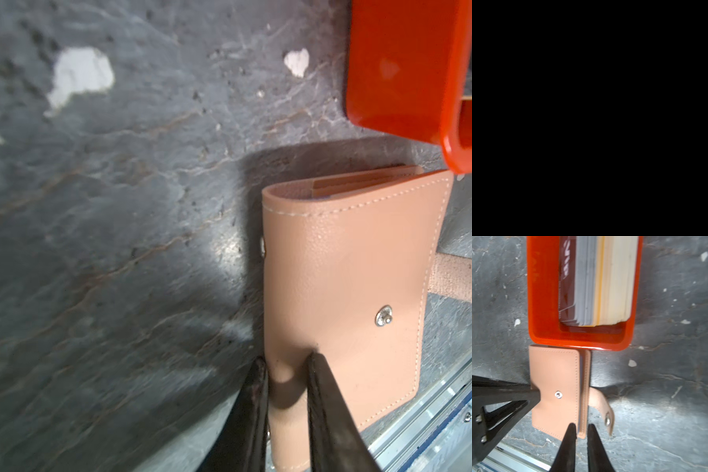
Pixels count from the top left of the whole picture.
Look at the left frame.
In camera coordinates, the card holder at (341, 265) has a depth of 7.8 cm.
Going straight from the card holder at (341, 265) to point (405, 233) covers 2.9 cm.
The distance between the lens and point (405, 233) is 8.3 cm.
In this image, the depth of point (324, 108) is roughly 7.8 cm.
The photo places point (253, 17) at a depth of 6.4 cm.
Point (381, 226) lies at roughly 7.8 cm from the camera.
Measured point to point, point (288, 309) and point (381, 226) are 3.9 cm apart.
The depth of point (223, 217) is 7.8 cm.
